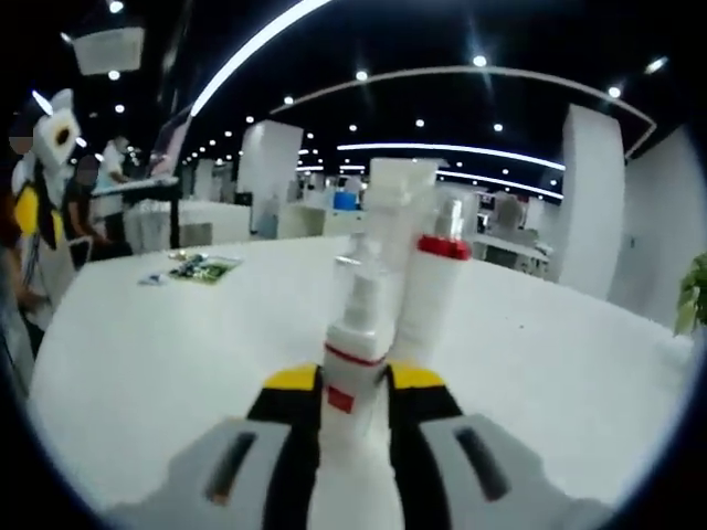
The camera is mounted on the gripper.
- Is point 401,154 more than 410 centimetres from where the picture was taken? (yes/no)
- yes
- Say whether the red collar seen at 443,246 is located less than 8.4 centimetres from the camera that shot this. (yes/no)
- no
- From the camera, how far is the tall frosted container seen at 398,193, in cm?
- 17.2 centimetres
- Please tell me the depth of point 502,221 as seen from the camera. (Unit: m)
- 3.287 metres
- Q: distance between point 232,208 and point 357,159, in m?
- 4.241 metres
